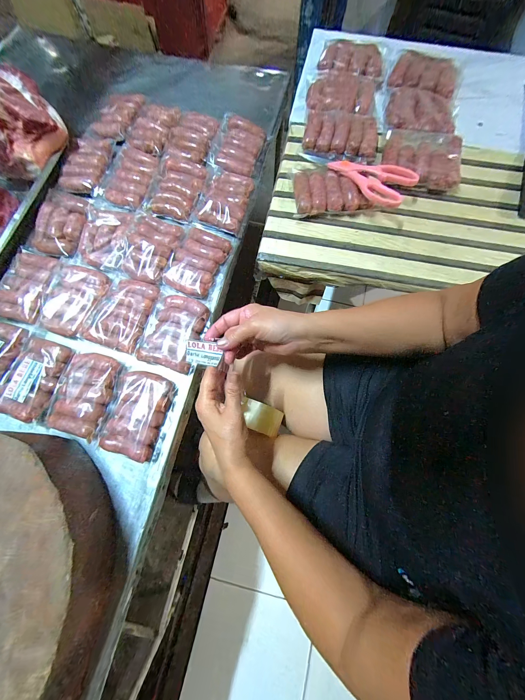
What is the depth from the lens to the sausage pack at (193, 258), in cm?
46.9
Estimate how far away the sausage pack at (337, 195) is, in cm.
44.0
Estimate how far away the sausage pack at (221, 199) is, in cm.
50.5
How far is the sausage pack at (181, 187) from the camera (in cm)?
51.4
